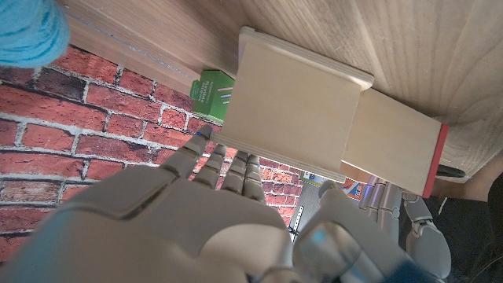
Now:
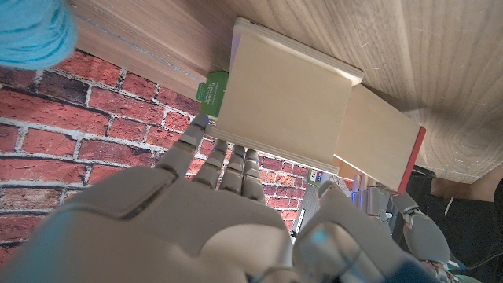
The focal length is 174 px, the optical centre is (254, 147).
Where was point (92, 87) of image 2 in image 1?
[89, 84]
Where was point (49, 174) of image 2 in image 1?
[48, 168]
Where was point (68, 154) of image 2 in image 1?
[66, 149]
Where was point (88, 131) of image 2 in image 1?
[86, 127]
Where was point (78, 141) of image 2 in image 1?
[75, 136]
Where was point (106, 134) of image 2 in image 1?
[103, 129]
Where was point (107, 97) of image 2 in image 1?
[104, 93]
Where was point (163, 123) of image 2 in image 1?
[159, 119]
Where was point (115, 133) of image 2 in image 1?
[113, 129]
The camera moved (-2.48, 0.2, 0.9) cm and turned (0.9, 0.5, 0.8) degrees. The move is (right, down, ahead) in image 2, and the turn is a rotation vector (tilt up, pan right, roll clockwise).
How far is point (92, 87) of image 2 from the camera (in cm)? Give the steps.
In image 1: (89, 84)
Lens distortion: small
Corrected for the turn = (89, 84) rotated by (-0.9, -0.5, -0.8) degrees = (86, 89)
Disparity in x = 86 − 92 = -6 px, too small to triangulate
Depth ≈ 47.9 cm
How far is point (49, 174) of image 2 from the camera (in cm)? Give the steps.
In image 1: (48, 168)
Lens distortion: small
Corrected for the turn = (48, 168) rotated by (-0.9, -0.5, -0.8) degrees = (44, 174)
Disparity in x = 44 − 49 = -5 px, too small to triangulate
Depth ≈ 46.4 cm
